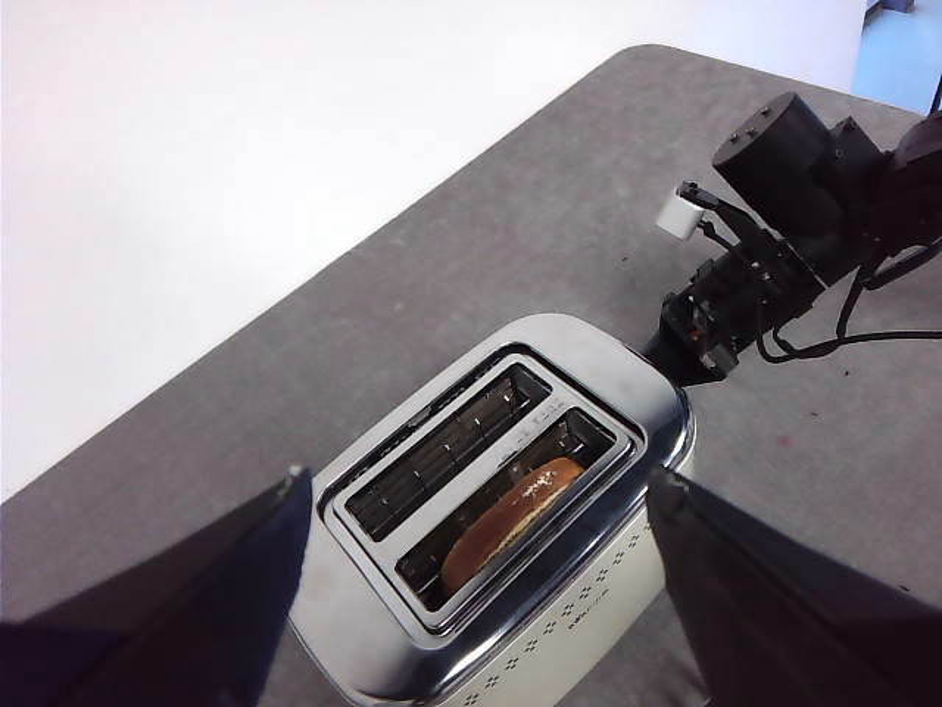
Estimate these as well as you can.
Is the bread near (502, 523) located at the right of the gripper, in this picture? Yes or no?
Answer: yes
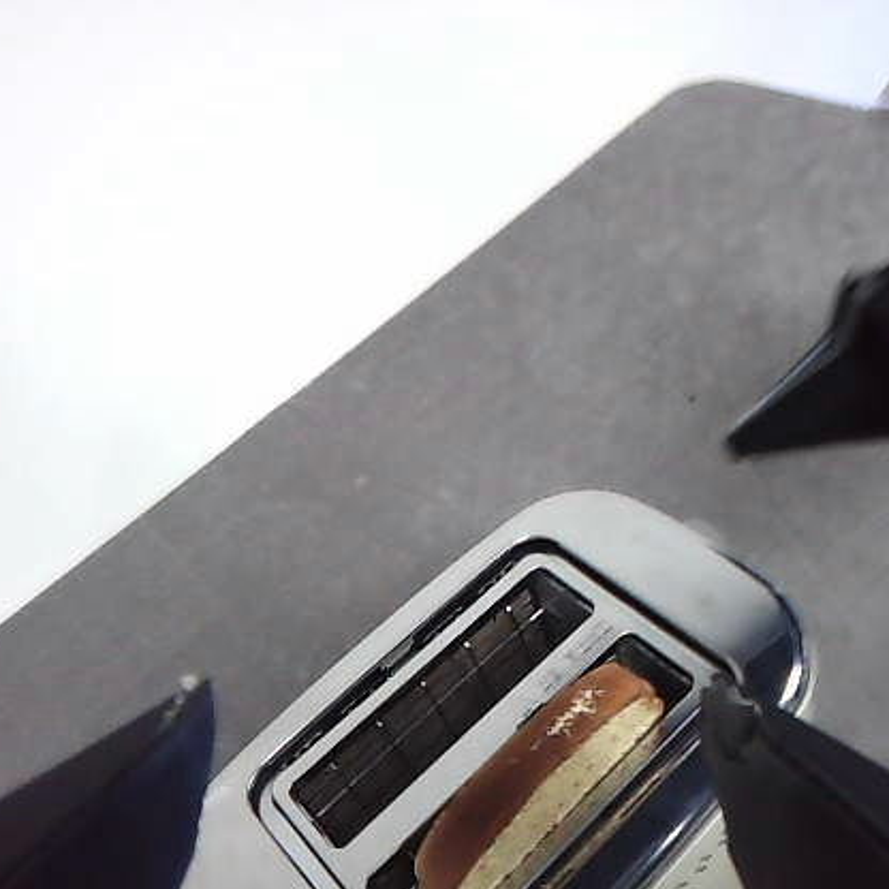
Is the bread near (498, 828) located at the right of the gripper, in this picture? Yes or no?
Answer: yes
